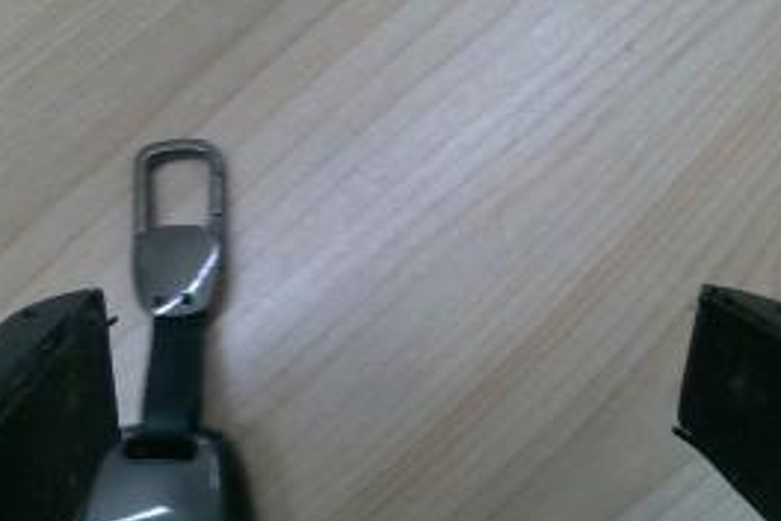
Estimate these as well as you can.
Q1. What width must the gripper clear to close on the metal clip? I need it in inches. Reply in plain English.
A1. Side to side, the width of the metal clip is about 0.8 inches.

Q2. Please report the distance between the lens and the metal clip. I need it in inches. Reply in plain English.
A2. The distance from the camera to the metal clip is 5.8 inches.

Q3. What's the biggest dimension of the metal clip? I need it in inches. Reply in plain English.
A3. A ruler laid along the metal clip would read about 1.7 inches.

